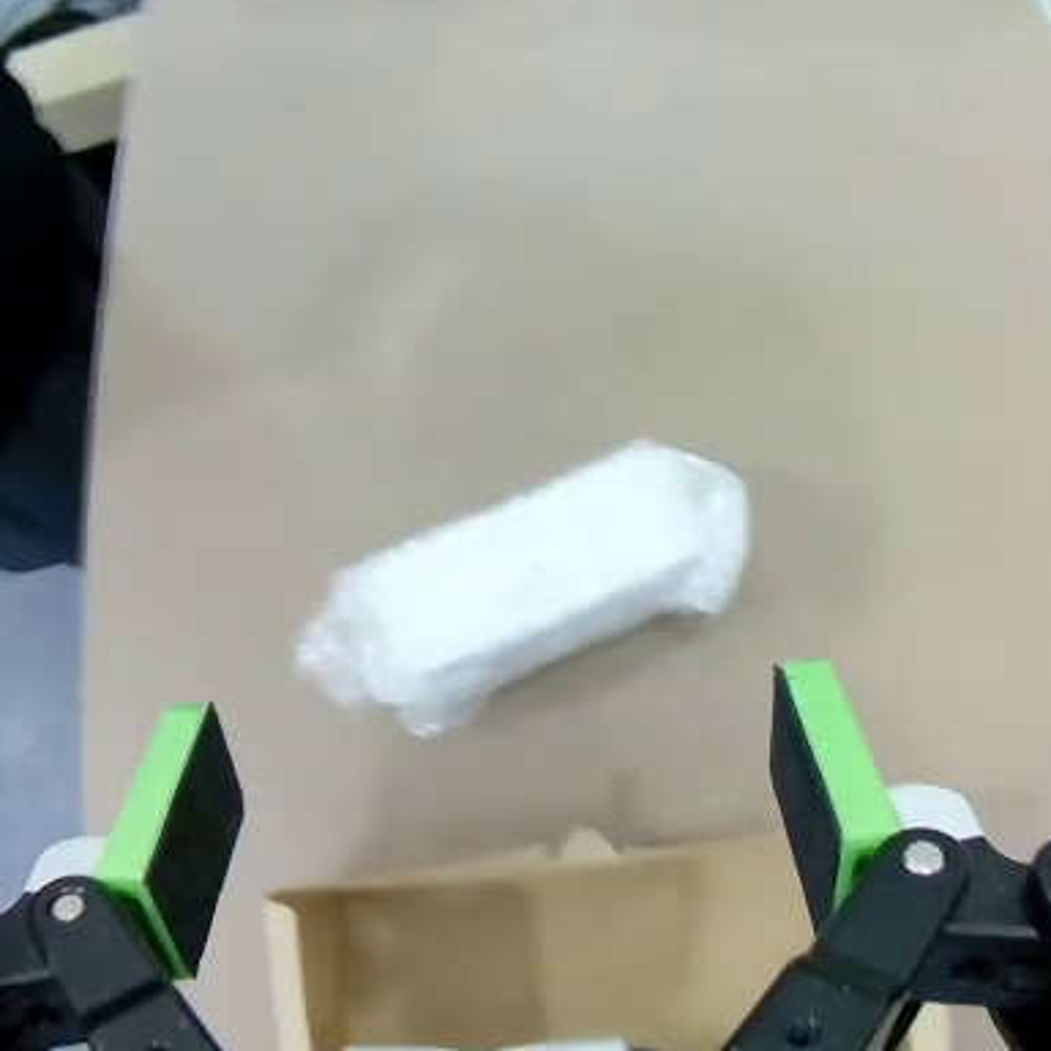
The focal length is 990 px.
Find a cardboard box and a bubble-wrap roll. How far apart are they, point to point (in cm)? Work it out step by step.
Cardboard box: at (653, 948), depth ≈ 38.9 cm
Bubble-wrap roll: at (634, 539), depth ≈ 37.5 cm
Offset in the image plane ≈ 18.4 cm
Depth offset = 38.9 - 37.5 = 1.4 cm
Straight-line distance = sqrt(offset in the image plane^2 + depth offset^2) = sqrt(18.4^2 + 1.4^2) = 18.5 cm
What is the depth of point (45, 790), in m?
1.431
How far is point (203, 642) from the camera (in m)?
0.469
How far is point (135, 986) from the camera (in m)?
0.079
